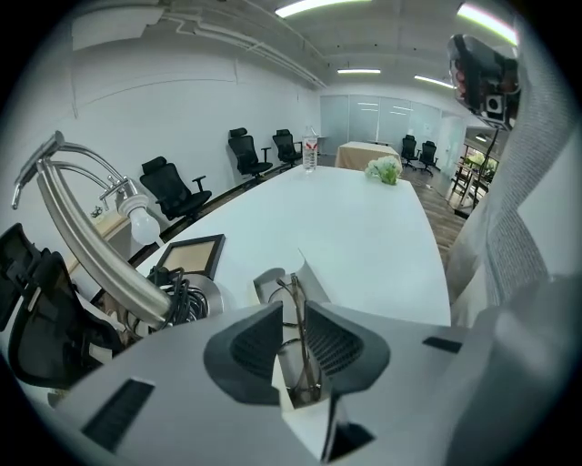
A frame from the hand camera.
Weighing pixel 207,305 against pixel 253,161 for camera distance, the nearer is pixel 207,305.
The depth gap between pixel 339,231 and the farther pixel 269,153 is 281.2 cm.
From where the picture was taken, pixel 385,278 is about 18.4 cm away.
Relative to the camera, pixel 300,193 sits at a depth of 45.7 cm.
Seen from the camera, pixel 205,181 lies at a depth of 206.4 cm.
